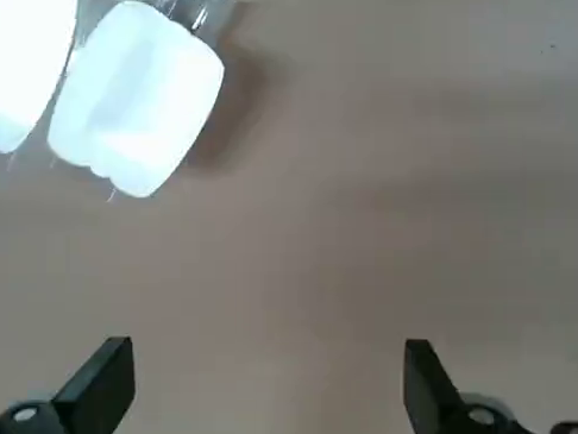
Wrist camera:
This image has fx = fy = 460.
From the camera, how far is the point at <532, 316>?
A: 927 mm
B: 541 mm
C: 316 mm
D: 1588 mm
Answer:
B
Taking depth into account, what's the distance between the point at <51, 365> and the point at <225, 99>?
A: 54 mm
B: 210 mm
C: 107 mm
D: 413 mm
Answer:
D
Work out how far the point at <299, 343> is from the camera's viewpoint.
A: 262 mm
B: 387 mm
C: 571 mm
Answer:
C
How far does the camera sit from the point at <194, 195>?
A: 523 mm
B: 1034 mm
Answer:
A
